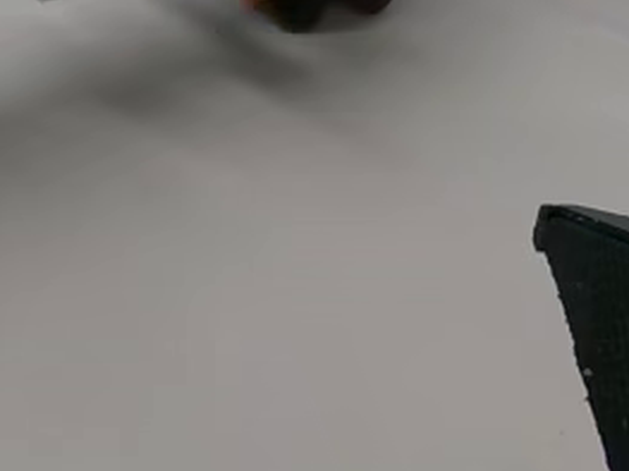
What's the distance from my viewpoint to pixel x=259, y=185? about 10.4 inches
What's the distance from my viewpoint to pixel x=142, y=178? about 10.6 inches
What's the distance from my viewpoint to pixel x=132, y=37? about 12.7 inches
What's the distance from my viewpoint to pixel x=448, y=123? about 10.9 inches
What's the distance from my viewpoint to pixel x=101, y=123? about 11.4 inches
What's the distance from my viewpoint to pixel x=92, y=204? about 10.3 inches
